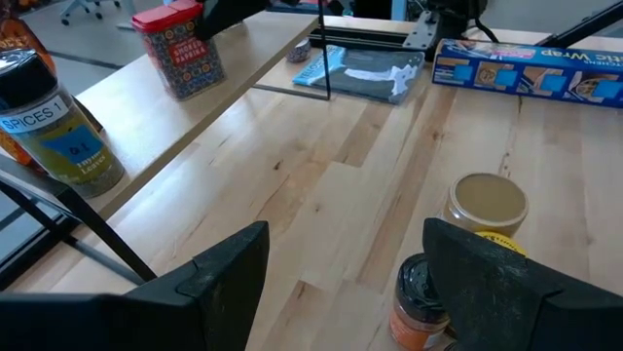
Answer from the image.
To place the gold-lidded jar near (485, 208) at the dark-lidded jar near (44, 121), which direction across the image would it travel, left or right? left
right or left: where does the black lid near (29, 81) have to go to get to the gold-lidded jar near (485, 208)? right
In image coordinates, must the black lid move up or down to reach the gold-lidded jar near (485, 208)? down
With the dark-lidded jar near (44, 121) as the fixed target, is the gold-lidded jar near (485, 208) moved down or up in the image? up
